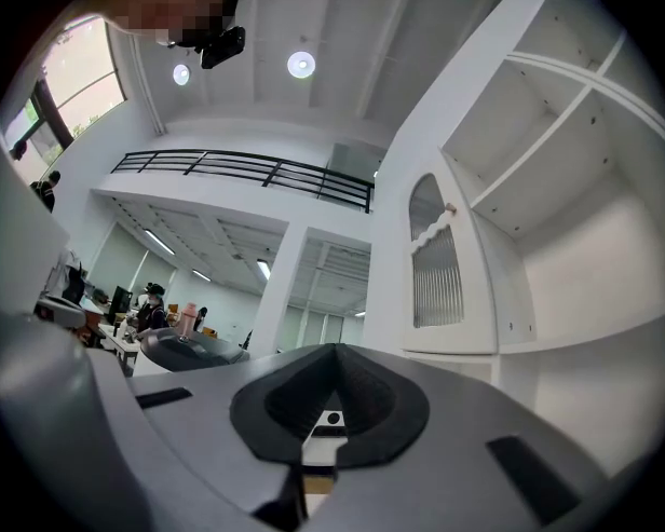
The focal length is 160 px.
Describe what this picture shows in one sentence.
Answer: A fisheye view from a gripper looks up at white shelving with a small glass-paned door, in a high-ceilinged room with an upper balcony and people at desks in the background.
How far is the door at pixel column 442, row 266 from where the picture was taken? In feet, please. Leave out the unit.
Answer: 1.2
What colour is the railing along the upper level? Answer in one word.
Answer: Black
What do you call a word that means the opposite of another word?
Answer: An antonym
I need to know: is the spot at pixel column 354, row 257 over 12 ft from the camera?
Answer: no
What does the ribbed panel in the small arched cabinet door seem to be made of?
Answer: It seems to be made of ribbed glass or clear plastic.
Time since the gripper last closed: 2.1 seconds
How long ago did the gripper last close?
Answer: 2.1 seconds ago
